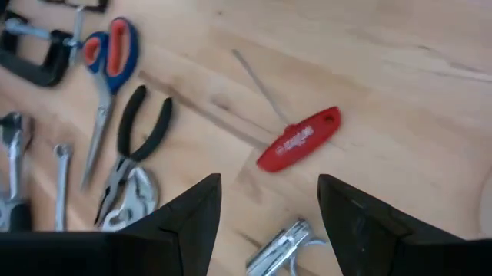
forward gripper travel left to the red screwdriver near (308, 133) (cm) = 8.5
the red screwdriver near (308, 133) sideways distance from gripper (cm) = right 3.7
